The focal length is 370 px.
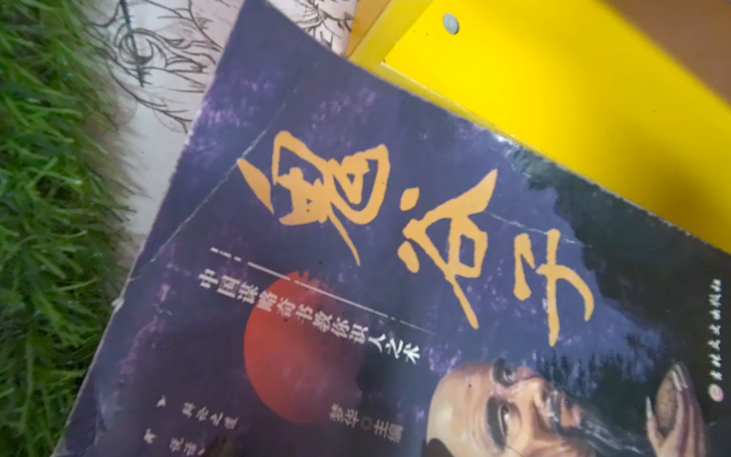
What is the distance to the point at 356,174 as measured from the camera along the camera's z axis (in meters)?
0.111

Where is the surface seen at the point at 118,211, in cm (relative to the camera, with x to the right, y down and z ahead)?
(-8.0, -0.5, 11.2)

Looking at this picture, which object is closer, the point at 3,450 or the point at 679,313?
the point at 3,450

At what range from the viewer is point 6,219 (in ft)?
0.259

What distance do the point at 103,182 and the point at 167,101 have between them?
0.113 feet

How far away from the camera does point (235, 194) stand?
98 millimetres

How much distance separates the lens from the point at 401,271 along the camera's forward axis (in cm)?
10.9

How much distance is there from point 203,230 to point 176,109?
0.193 ft

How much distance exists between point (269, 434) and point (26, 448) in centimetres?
5.6

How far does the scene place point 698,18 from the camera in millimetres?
305

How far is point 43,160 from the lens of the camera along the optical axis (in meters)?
0.086

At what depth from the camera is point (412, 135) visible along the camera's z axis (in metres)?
0.120

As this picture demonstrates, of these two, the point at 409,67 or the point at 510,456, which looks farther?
the point at 409,67

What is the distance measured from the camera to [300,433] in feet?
0.289

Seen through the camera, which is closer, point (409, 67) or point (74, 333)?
point (74, 333)

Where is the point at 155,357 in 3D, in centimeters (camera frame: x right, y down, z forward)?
(-5.0, 2.9, 8.1)

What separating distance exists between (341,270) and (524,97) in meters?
0.149

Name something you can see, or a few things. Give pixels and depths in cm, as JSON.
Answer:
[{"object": "cover", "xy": [392, 325], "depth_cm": 10.4}]
